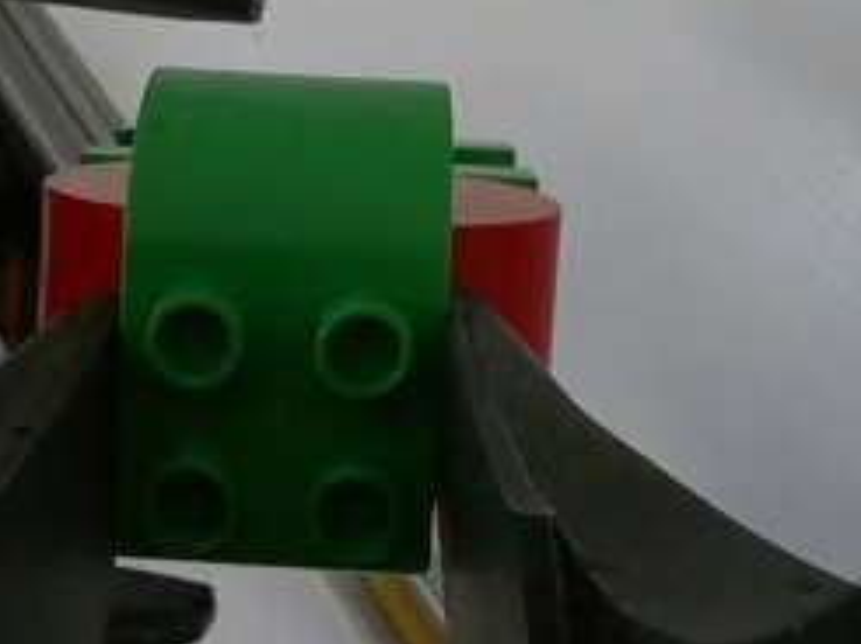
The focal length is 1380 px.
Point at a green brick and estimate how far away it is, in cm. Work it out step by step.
Location: (292, 197)
Edge pixels: (272, 560), (297, 78)
Apparent size = sqrt((297 - 272)^2 + (560 - 78)^2) = 483 px
Physical size: about 4.7 cm
Depth = focal length * physical size / apparent size = 1380 * 4.7 / 483 = 13.4 cm
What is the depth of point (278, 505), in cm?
13.2
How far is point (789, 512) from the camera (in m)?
0.331
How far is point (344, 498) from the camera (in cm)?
13.2
